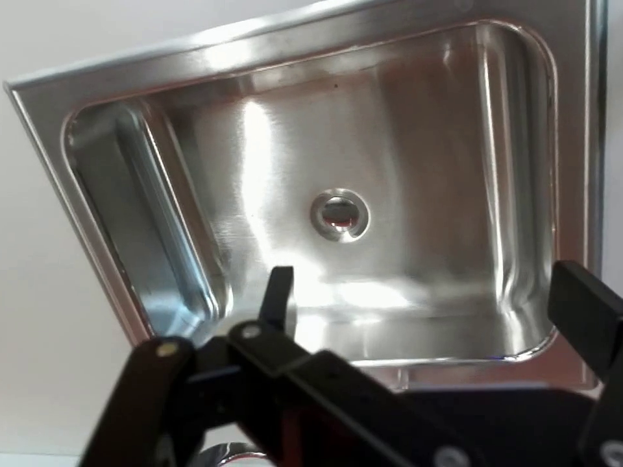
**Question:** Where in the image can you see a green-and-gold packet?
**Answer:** I'd need a view that shows the green-and-gold packet, and this one doesn't.

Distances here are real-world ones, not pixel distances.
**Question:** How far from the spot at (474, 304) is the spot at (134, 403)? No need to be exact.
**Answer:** The spot at (134, 403) and the spot at (474, 304) sit about 47 centimeters from each other.

